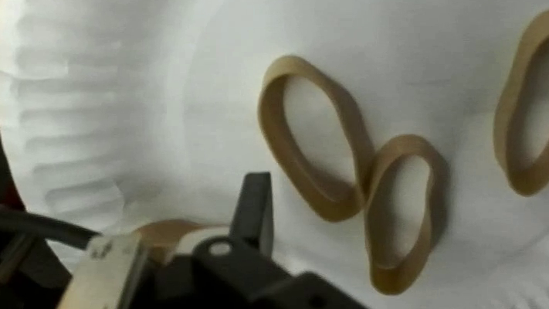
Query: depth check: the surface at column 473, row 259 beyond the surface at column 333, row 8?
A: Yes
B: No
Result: A
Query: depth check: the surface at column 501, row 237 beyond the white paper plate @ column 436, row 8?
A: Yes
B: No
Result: A
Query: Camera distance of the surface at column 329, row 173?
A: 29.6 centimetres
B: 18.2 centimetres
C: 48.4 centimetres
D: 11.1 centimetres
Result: B
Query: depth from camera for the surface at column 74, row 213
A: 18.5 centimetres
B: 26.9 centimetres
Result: A
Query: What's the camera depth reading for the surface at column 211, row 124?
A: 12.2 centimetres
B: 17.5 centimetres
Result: B
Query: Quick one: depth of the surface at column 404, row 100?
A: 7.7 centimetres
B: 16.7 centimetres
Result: B
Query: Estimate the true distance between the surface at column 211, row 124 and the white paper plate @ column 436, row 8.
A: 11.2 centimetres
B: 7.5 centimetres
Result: B
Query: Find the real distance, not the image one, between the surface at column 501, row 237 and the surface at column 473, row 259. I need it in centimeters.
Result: 1.3 centimetres
